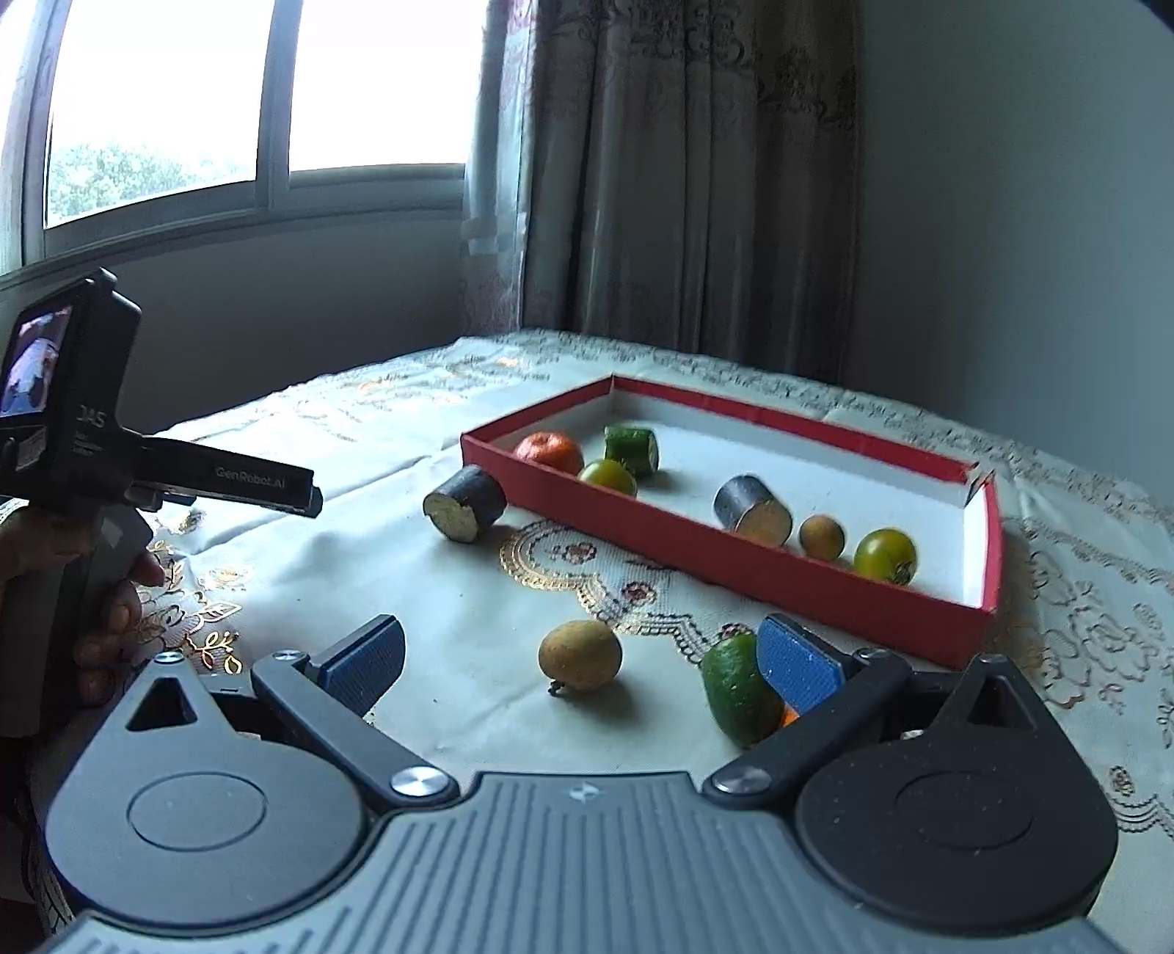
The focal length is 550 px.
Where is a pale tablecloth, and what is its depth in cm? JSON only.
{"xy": [381, 557], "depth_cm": 27.4}
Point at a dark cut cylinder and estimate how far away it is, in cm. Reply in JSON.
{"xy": [465, 503], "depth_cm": 27.9}
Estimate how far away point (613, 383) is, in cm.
46.9
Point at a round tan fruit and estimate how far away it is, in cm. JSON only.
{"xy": [580, 654], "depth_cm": 19.2}
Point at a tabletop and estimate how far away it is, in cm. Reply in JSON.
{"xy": [411, 580], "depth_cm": 25.8}
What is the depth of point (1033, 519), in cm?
32.7
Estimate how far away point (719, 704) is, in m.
0.178
